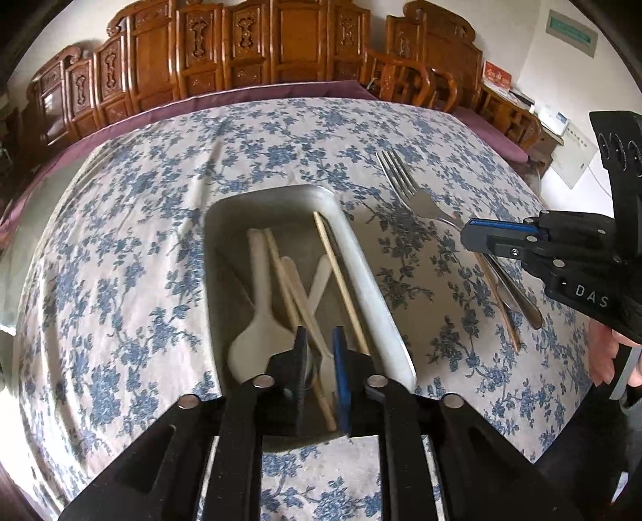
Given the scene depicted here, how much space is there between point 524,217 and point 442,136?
0.269 metres

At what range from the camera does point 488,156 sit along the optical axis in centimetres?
46.2

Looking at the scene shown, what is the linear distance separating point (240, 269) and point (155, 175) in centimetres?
25.3

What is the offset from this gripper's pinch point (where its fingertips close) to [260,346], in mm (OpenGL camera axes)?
(-44, -20, -42)

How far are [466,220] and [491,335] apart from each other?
0.565 ft

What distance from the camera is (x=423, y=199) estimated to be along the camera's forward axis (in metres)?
0.157

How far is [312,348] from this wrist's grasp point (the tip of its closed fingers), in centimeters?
6.1

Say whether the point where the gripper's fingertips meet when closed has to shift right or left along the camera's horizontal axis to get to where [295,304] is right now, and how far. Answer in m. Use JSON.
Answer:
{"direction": "left", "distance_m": 0.022}

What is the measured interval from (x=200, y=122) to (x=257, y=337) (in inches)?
18.96

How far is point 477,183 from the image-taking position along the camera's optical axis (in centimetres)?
37.4

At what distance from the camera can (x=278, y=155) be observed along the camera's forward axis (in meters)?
0.343

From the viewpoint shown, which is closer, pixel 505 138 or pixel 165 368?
pixel 165 368

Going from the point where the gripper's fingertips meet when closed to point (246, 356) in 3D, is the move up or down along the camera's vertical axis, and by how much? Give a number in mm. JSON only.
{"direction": "down", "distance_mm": 25}

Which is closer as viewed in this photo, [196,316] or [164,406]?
[164,406]

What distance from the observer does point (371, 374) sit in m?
0.087

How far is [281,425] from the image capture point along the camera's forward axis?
0.215 ft

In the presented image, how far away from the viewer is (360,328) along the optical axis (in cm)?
20.5

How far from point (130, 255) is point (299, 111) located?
16.94 inches

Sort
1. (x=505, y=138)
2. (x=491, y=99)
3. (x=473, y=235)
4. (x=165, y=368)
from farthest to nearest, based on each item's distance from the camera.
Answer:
1. (x=491, y=99)
2. (x=505, y=138)
3. (x=165, y=368)
4. (x=473, y=235)

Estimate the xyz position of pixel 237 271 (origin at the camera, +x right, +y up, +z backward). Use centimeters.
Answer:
(-8.0, 0.1, -22.9)

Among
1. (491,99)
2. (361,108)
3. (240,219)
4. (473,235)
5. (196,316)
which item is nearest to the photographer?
(473,235)

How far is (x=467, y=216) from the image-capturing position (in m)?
0.315

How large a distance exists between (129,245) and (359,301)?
0.277m

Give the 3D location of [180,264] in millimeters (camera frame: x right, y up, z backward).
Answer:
(-147, 9, -228)

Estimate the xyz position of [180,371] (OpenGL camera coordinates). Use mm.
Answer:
(-120, -85, -175)

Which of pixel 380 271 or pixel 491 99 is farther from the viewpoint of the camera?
pixel 491 99

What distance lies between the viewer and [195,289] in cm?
21.8
